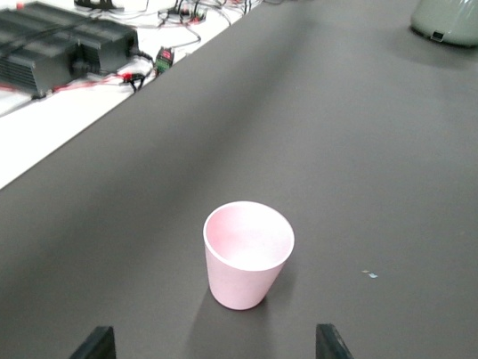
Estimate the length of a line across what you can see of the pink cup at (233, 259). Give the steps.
Actual span ~ 9.7 cm
Endpoints: (213, 295), (266, 205)
Apparent span = sqrt((266 - 213)**2 + (295 - 205)**2) = 104 px
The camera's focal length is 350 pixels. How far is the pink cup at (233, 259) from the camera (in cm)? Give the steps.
Distance = focal length * actual span / apparent span = 350 * 9.7 / 104 = 32.6 cm
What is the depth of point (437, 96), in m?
0.747
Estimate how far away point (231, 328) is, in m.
0.317
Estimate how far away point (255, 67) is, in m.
0.740
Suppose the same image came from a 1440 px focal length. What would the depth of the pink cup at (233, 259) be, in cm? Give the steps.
Distance = focal length * actual span / apparent span = 1440 * 9.7 / 104 = 134.3 cm
